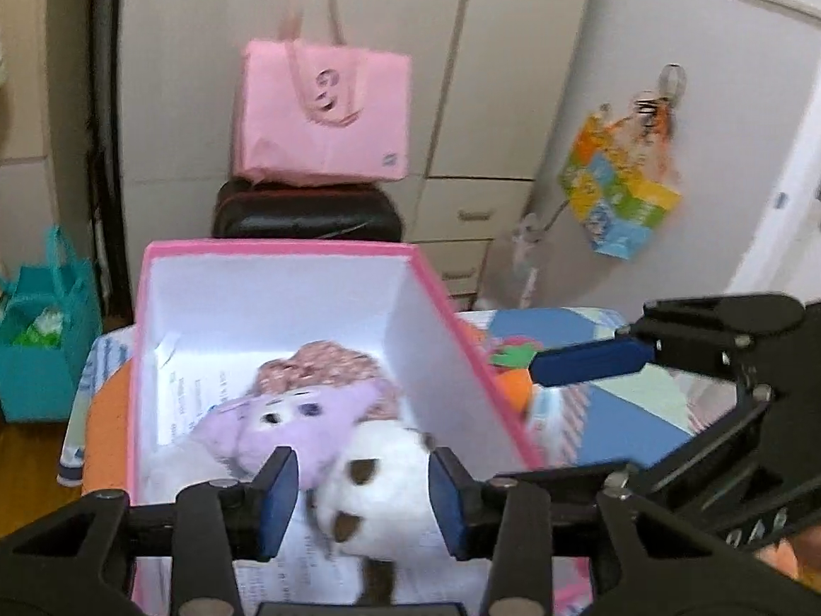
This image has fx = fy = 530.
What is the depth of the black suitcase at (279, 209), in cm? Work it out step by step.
Real span ≈ 34.5 cm
Edge pixels: (217, 208), (396, 212)
Span in pixels = √((396 - 217)² + (212 - 208)²) = 179 px
Distance from the camera = focal length × real span / span in pixels = 530 × 34.5 / 179 = 102.2 cm
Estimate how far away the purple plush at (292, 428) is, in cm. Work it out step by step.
Real span ≈ 5.7 cm
Edge pixels: (287, 392), (303, 489)
Span in pixels = √((303 - 287)² + (489 - 392)²) = 98 px
Distance from the camera = focal length × real span / span in pixels = 530 × 5.7 / 98 = 30.8 cm
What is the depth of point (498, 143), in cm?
122.5
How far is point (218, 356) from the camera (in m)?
0.428
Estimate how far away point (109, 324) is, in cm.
119.4
